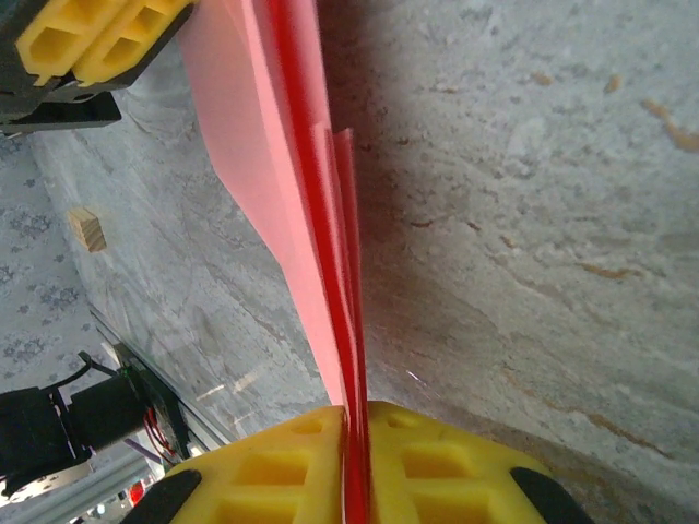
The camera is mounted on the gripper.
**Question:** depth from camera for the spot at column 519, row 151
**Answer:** It's 6.7 cm away.

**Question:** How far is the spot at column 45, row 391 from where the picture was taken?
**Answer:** 39.4 cm from the camera.

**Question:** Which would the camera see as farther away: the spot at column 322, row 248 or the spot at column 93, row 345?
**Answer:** That's the spot at column 93, row 345.

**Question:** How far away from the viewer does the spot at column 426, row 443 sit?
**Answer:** The spot at column 426, row 443 sits about 7.2 cm away.

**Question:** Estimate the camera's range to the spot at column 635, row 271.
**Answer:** Its depth is about 6.0 cm.

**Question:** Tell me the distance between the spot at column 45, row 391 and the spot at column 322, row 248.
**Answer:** Roughly 43.3 cm.

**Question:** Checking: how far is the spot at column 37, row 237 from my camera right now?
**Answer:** That's 61.4 cm.

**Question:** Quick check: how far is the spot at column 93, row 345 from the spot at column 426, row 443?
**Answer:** They're about 74.8 cm apart.

